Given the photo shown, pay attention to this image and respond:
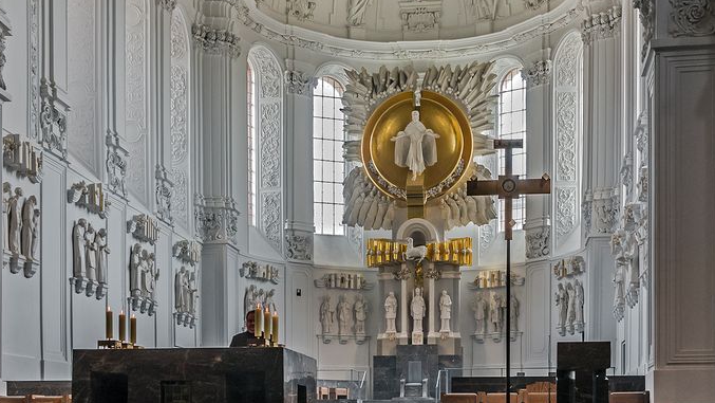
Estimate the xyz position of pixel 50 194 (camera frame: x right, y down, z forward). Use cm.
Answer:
(-464, -11, 1943)

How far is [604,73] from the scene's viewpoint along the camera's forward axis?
27.4m

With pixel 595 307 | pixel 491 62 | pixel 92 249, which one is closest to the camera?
pixel 92 249

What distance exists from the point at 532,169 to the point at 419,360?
5.46m

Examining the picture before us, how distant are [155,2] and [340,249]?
31.4 feet

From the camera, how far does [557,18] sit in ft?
100

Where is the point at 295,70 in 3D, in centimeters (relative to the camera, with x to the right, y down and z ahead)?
(-157, -331, 3247)

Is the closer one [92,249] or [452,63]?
[92,249]

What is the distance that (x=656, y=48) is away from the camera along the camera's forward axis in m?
14.1

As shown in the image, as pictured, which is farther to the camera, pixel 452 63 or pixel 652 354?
pixel 452 63

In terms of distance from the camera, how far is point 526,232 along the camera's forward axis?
101ft

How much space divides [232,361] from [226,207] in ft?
65.0

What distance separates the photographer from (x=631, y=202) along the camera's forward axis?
21898 millimetres

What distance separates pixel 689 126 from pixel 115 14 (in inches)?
488

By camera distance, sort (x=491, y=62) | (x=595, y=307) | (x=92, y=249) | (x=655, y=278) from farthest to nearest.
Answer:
(x=491, y=62) > (x=595, y=307) > (x=92, y=249) > (x=655, y=278)

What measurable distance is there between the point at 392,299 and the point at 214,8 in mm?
8095

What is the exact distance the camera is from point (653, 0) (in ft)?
47.2

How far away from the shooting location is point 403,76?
3318cm

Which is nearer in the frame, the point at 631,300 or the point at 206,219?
the point at 631,300

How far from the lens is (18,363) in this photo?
57.9ft

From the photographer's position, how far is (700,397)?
13.5 meters

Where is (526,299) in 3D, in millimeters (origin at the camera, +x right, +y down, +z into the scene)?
(4047, 2352, 30849)

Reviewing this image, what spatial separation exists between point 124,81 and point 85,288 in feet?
14.8
